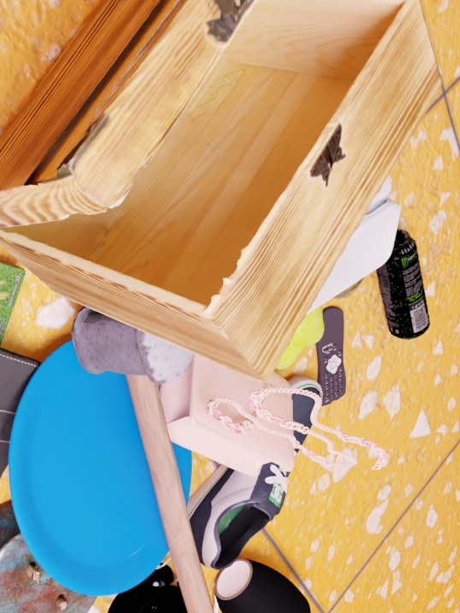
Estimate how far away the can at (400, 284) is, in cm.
94.8
